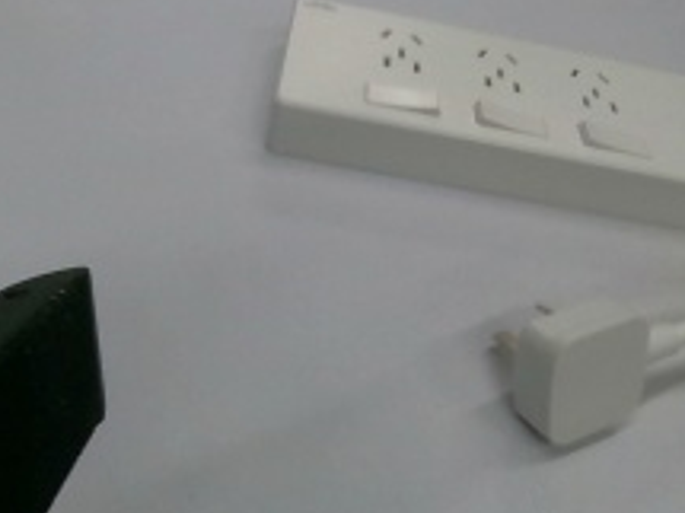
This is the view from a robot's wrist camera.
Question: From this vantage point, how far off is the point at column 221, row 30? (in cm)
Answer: 32.7 centimeters.

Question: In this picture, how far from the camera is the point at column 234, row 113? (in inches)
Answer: 11.2 inches.

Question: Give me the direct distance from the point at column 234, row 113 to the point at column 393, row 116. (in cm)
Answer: 6.8 centimeters.

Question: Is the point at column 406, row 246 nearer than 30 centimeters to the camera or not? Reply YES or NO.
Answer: YES.

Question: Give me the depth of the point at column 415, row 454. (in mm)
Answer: 193 millimeters.

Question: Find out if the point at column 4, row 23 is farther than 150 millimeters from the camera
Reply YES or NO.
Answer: YES.

